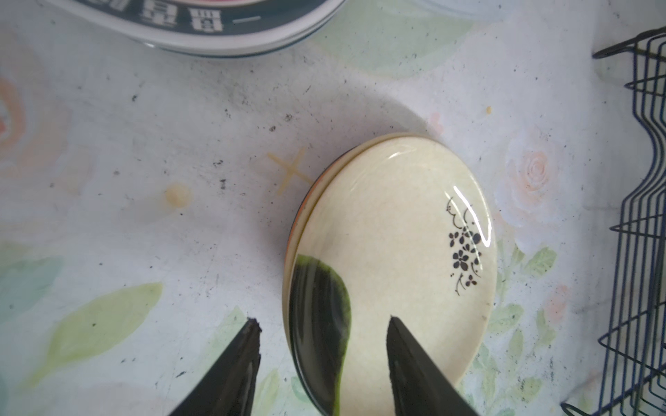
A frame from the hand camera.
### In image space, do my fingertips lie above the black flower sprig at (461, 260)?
No.

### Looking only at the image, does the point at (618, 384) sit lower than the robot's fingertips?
Yes.

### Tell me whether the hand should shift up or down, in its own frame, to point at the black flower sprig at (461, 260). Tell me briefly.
Move the gripper down.

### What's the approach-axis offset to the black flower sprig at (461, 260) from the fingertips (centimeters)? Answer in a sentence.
In the pointing direction, the distance still to close between the jaws and the black flower sprig at (461, 260) is 7.0 cm.

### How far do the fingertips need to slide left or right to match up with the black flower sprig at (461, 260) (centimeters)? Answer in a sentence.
The left/right displacement of the black flower sprig at (461, 260) relative to the tool tip is 10.0 cm right.

